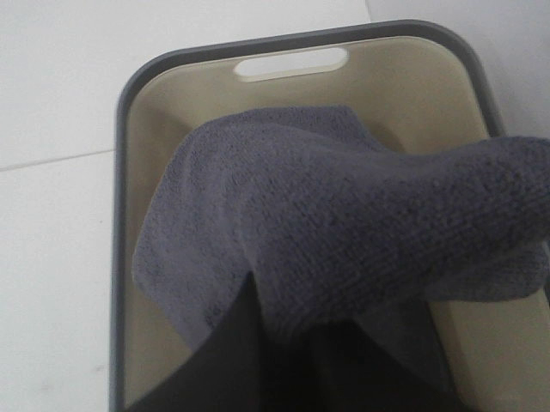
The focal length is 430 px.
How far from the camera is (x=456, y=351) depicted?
349 millimetres

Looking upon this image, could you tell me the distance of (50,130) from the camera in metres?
0.504

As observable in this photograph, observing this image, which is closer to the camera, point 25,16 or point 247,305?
point 247,305

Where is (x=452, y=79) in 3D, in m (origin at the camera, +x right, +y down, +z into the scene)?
(0.118, -0.074, 0.288)

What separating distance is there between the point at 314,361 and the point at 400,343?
0.320 metres

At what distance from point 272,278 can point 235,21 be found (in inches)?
20.38

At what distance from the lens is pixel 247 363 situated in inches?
2.92

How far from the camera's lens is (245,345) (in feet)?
0.263

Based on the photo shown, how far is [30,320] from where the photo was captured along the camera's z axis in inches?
16.99

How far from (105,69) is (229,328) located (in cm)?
51.6

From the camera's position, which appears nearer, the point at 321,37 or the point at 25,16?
the point at 321,37

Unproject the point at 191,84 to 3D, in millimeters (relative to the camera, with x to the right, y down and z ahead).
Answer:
(-63, -80, 324)

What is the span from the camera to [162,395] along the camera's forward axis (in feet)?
0.214

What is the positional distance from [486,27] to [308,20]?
0.206 meters

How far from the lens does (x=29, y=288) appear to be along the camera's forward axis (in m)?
0.442

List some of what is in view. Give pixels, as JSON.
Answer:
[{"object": "dark grey-blue fuzzy folded towel", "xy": [344, 232]}]

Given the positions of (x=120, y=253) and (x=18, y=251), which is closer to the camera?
(x=120, y=253)

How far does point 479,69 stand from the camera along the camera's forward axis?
0.890 ft
